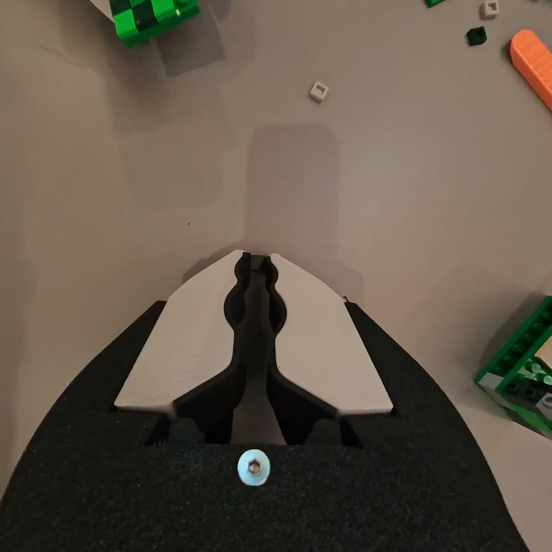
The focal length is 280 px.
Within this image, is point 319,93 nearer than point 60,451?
No

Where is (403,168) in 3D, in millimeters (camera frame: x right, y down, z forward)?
(70, -60, 159)

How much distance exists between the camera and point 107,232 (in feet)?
0.456

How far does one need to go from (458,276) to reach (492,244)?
0.087ft

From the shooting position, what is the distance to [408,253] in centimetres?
15.7

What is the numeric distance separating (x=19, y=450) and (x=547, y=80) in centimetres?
34.1

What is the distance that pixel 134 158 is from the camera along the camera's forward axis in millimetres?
142

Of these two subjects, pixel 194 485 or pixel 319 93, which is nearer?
pixel 194 485

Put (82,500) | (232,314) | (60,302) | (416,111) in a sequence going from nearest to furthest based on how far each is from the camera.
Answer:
(82,500), (232,314), (60,302), (416,111)

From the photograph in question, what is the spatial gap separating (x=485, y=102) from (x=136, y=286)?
0.718ft

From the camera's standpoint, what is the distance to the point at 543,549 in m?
0.158

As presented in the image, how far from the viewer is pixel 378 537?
43 mm

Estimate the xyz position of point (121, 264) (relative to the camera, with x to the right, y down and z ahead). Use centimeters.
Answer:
(-8.2, -0.6, 13.9)

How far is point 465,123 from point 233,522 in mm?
207

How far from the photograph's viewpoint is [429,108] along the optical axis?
16.2cm

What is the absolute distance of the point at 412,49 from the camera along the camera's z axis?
0.162m

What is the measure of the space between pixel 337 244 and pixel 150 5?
128mm

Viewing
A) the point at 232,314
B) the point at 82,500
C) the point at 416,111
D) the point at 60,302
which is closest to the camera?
the point at 82,500

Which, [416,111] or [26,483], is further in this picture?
[416,111]

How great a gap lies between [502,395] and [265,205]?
0.152 m

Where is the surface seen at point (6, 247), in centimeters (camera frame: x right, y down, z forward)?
(-14.0, -1.5, 13.3)

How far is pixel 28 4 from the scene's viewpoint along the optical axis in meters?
0.138

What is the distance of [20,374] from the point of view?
13.1 centimetres
